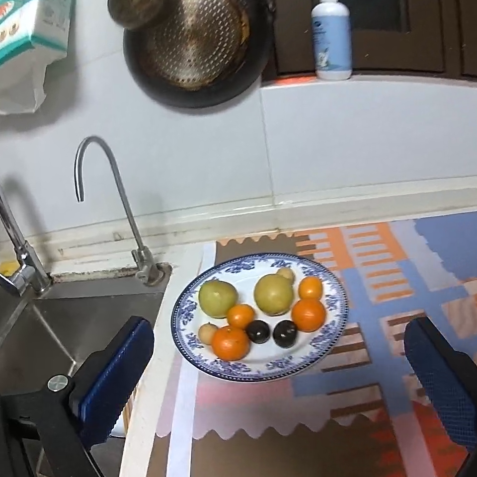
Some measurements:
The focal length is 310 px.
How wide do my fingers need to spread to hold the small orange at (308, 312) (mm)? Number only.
38
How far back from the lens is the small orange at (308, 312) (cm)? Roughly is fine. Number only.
33
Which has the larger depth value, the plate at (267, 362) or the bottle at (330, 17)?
bottle
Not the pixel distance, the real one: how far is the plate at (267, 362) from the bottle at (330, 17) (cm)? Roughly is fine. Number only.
48
